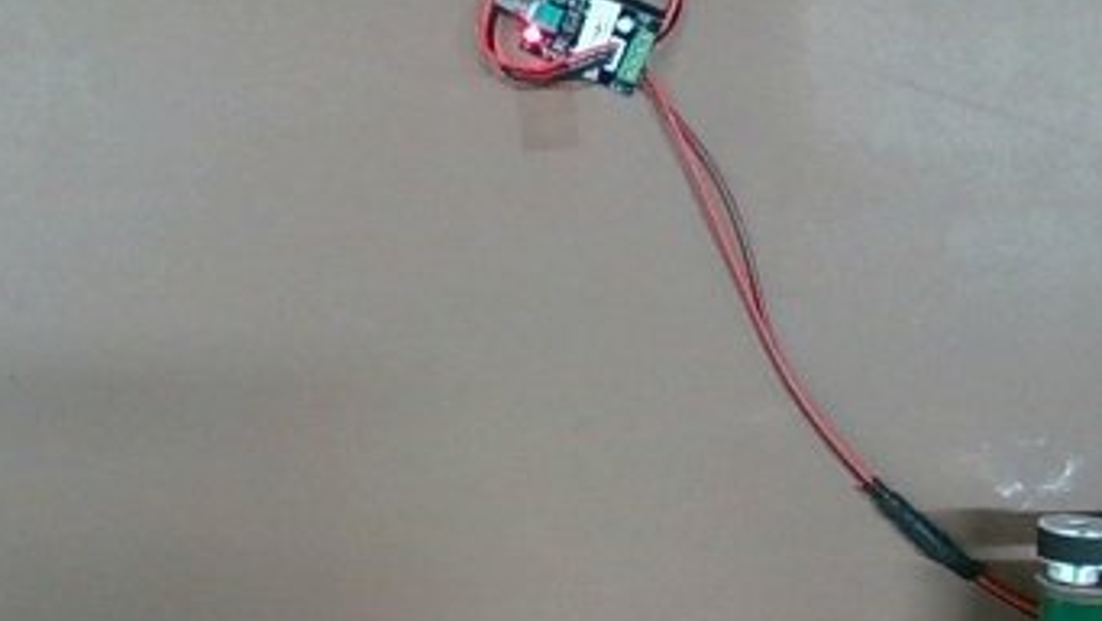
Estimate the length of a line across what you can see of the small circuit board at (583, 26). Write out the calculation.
Actual size ≈ 5.0 cm
Opposite edges: (531, 3), (649, 57)
Apparent size = √((649 − 531)² + (57 − 3)²) = 130 px
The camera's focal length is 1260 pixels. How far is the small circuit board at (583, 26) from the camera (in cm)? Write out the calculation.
Depth = focal length × actual size ÷ apparent size = 1260 × 5.0 ÷ 130 = 48.5 cm
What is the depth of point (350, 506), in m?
0.53
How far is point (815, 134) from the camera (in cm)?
50.0
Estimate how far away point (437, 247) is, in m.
0.52
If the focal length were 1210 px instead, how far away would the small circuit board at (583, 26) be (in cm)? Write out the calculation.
Depth = focal length × actual size ÷ apparent size = 1210 × 5.0 ÷ 130 = 46.5 cm
